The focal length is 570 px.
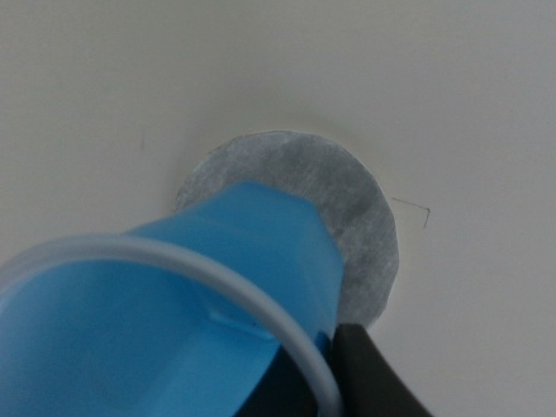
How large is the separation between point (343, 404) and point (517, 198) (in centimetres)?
14.1

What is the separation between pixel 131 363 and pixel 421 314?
0.113 meters

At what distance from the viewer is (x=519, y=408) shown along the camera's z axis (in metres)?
0.215

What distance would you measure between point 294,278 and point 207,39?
0.326ft

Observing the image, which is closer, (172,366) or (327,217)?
(172,366)

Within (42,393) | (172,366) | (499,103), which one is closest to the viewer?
(42,393)

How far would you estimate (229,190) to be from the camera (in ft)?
0.725

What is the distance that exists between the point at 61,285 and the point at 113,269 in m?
0.015

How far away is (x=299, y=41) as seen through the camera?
0.719 ft

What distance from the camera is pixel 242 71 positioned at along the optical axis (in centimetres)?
22.1

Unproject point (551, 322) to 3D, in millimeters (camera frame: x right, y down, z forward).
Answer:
(102, 42, 211)

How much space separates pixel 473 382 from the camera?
0.218 metres

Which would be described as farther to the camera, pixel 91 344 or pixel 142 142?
pixel 142 142

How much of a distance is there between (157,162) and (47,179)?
1.80 inches

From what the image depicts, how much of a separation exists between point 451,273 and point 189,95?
12.2 cm

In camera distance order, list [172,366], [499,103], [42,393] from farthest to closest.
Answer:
[499,103], [172,366], [42,393]

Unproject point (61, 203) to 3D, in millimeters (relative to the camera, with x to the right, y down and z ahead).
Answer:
(-87, -2, 233)

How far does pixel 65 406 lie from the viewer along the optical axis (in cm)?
14.6

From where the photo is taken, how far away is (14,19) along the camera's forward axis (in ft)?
0.750

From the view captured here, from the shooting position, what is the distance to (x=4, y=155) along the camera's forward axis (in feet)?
0.769

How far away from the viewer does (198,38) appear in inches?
8.76

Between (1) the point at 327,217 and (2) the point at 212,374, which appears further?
(1) the point at 327,217

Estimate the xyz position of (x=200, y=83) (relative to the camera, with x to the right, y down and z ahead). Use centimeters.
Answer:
(-3.0, -4.9, 22.3)
